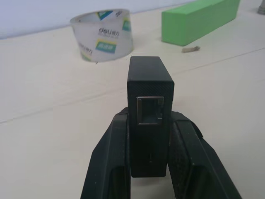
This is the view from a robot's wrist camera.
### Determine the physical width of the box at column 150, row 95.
roughly 1.9 cm

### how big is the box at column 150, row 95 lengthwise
roughly 7.0 cm

